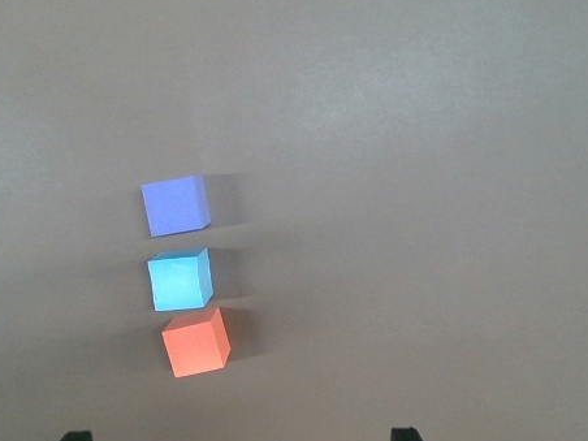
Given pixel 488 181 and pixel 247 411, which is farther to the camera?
pixel 247 411

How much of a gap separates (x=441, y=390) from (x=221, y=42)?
51.5cm

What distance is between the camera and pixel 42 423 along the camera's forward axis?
26.39 inches

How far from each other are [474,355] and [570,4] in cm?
42.5

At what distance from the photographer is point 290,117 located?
0.61 meters

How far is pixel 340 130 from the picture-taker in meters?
0.61

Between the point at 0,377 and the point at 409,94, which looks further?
the point at 0,377

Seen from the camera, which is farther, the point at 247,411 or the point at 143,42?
the point at 247,411

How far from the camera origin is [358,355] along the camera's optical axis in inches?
25.46

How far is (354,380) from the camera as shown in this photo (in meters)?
0.65

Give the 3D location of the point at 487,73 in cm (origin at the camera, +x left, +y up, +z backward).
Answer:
(-22.2, 16.9, -59.7)

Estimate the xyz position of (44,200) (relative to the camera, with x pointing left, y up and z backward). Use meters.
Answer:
(0.317, 0.025, -0.629)

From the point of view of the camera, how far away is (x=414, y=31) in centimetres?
59.3

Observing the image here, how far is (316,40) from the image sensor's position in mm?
597

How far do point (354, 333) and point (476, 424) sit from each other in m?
0.21

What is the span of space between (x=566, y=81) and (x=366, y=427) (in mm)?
491

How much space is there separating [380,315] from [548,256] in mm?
216

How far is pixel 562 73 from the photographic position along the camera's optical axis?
0.59 meters

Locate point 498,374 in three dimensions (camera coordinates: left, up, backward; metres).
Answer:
(-0.264, -0.199, -0.645)

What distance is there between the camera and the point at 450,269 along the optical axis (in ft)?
2.06

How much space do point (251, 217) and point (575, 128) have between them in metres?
0.40
